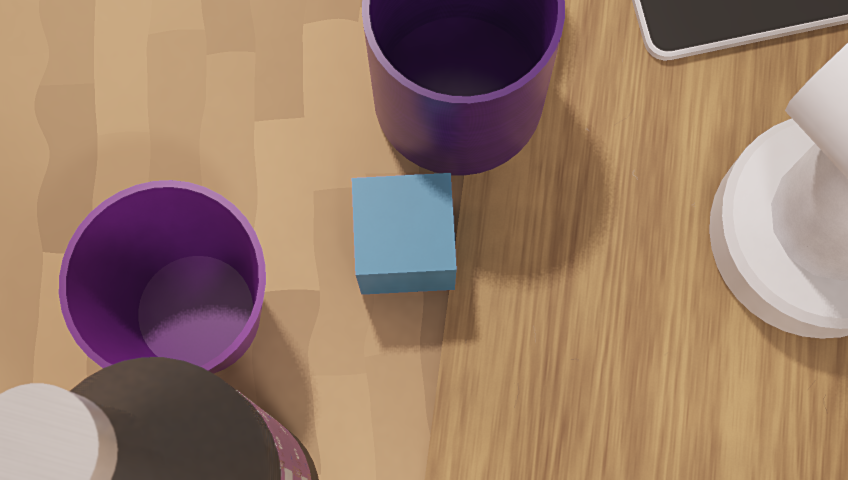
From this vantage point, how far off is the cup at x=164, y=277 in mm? Around 590 mm.
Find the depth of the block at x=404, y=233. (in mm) About 549 mm.
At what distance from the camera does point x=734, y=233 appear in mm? I'd estimate 559 mm.
